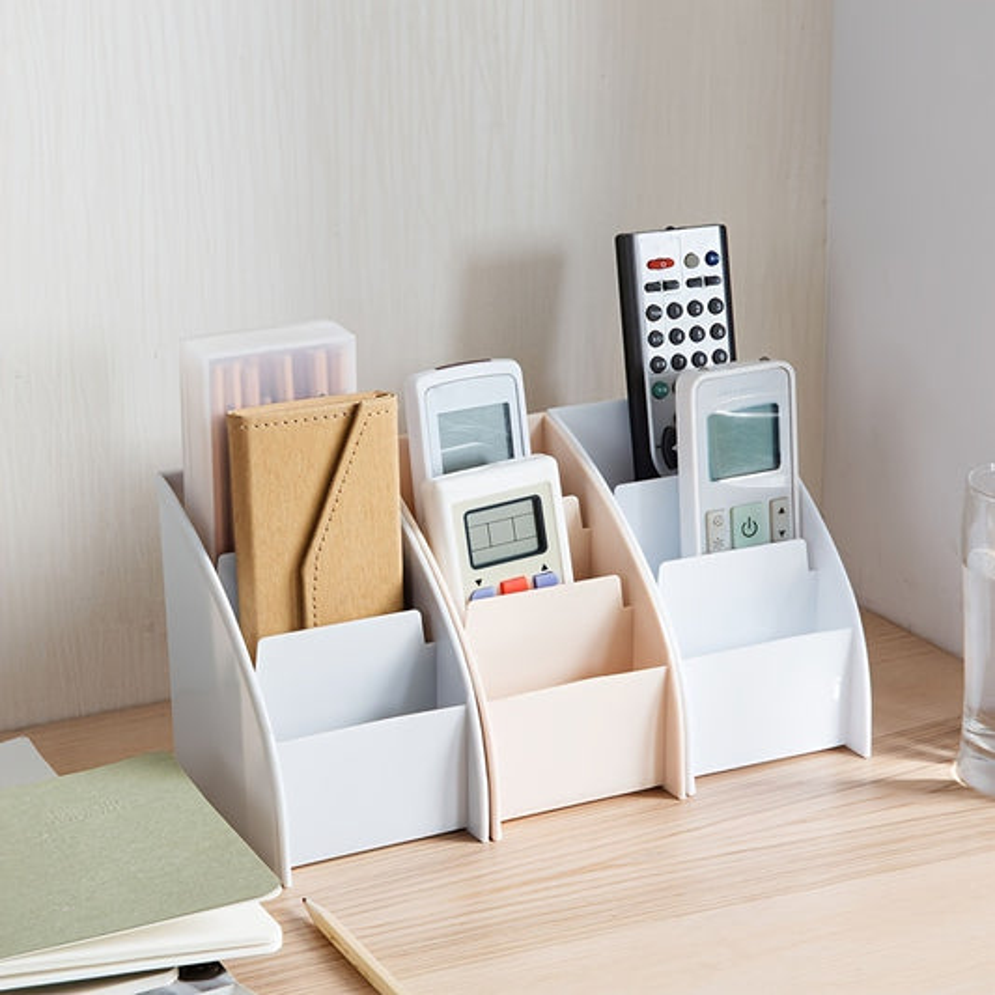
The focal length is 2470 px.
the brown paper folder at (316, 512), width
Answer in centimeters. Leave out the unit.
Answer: 7.3
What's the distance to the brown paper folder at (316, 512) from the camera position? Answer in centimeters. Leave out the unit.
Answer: 107.3
